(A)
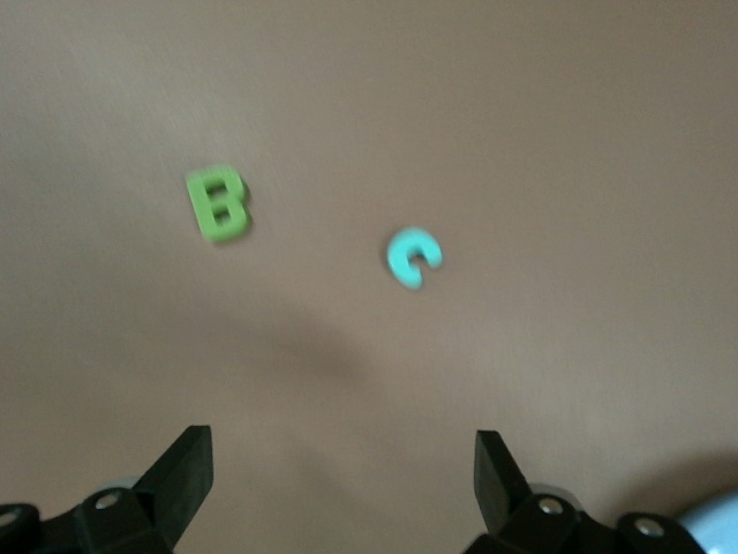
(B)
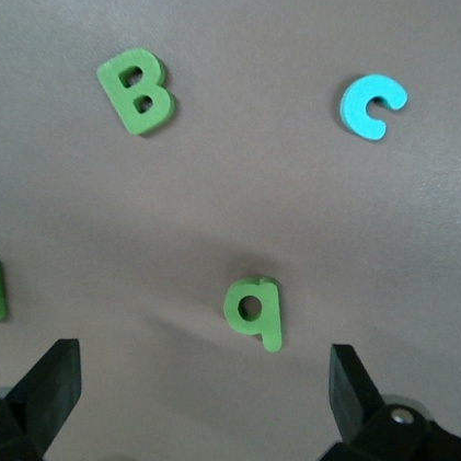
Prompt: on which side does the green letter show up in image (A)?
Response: Left.

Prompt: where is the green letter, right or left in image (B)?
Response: Left.

